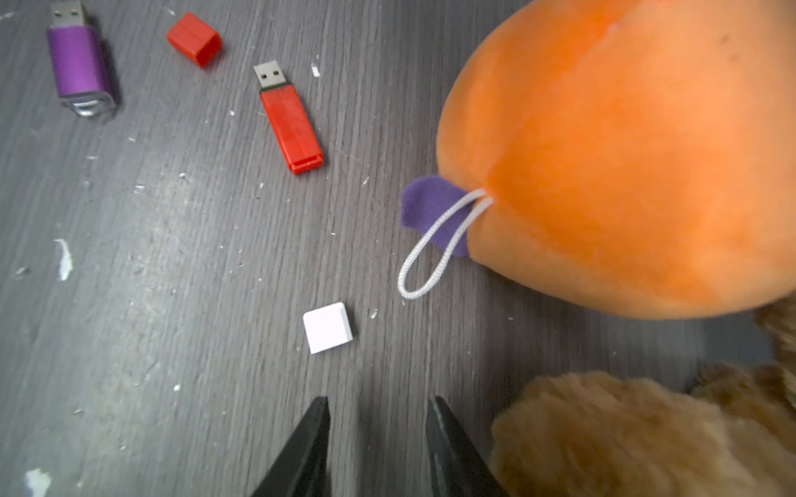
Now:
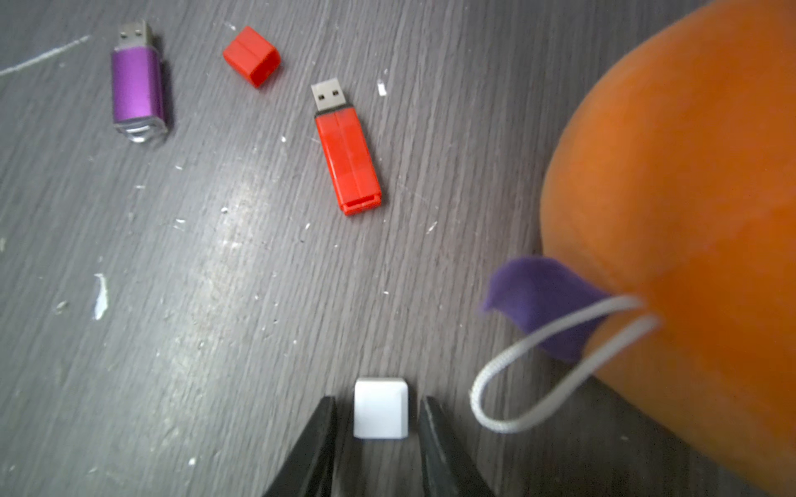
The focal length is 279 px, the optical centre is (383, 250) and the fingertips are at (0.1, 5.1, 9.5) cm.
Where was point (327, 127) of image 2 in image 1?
[271, 101]
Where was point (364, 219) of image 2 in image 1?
[310, 177]
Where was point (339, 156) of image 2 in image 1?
[284, 125]
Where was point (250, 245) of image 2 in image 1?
[210, 204]
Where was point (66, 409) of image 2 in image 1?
[41, 363]
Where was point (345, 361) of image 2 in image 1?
[304, 290]
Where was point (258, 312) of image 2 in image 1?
[225, 259]
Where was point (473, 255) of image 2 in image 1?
[399, 200]
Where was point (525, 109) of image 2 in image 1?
[430, 88]
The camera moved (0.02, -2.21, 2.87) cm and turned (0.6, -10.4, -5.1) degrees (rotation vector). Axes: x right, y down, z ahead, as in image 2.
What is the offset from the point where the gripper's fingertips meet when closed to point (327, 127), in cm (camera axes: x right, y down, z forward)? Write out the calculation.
Same point in image 1: (271, 101)
Lens distortion: small, but non-square pixels can throw off triangulation
Depth ~ 11.0 cm
Right of the camera ~ -2.2 cm
Down from the camera ~ -4.5 cm
Offset = (right, down, depth) - fingertips = (-2.2, -4.5, 11.0) - (0.1, 5.1, 9.5) = (-2.3, -9.6, 1.5) cm
Between the fingers? no
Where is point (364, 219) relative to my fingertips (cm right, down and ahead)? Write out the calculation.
Same point in image 1: (310, 177)
Lens distortion: small, but non-square pixels can throw off triangulation
Depth ~ 11.2 cm
Right of the camera = (x - centre x) * depth / focal length = (364 - 383) * 11.2 / 279 = -0.8 cm
Down from the camera = (y - centre y) * depth / focal length = (219 - 250) * 11.2 / 279 = -1.2 cm
Offset = (right, down, depth) - fingertips = (-0.8, -1.2, 11.2) - (0.1, 5.1, 9.5) = (-0.9, -6.3, 1.7) cm
Between the fingers? no
